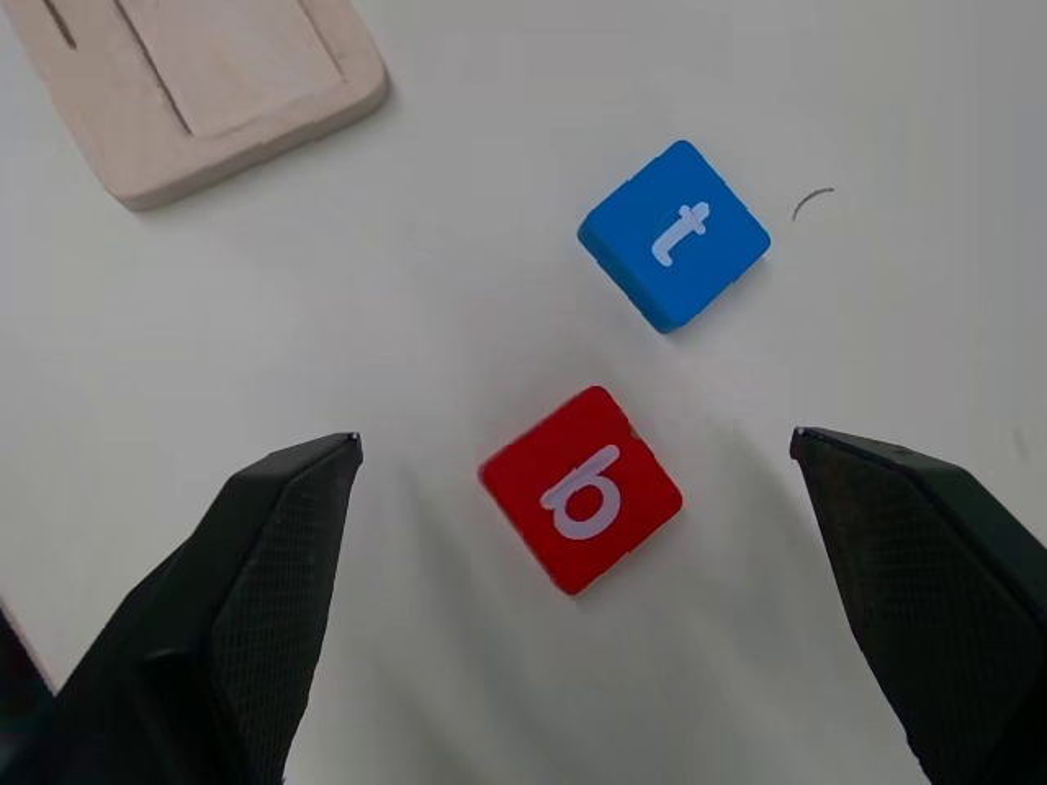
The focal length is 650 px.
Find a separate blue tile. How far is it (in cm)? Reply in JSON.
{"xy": [674, 236], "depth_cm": 14.0}
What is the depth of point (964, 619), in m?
0.066
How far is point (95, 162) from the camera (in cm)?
13.2
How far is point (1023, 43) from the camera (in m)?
0.180
